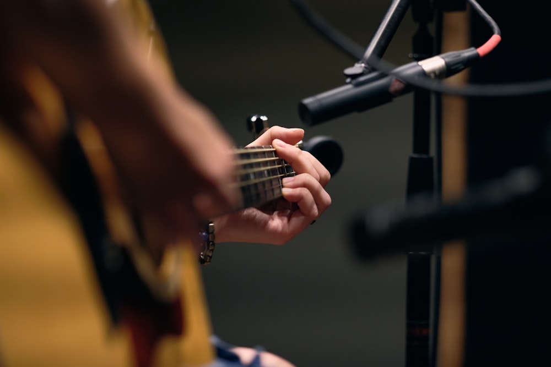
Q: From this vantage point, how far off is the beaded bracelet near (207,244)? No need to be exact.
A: 78 cm.
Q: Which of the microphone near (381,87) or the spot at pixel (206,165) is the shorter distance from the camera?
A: The spot at pixel (206,165).
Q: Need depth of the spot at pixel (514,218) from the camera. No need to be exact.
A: 48 cm.
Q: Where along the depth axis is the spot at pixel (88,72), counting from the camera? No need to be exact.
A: 51 cm.
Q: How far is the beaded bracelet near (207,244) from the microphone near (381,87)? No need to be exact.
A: 24 cm.
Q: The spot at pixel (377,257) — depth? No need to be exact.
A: 49 cm.
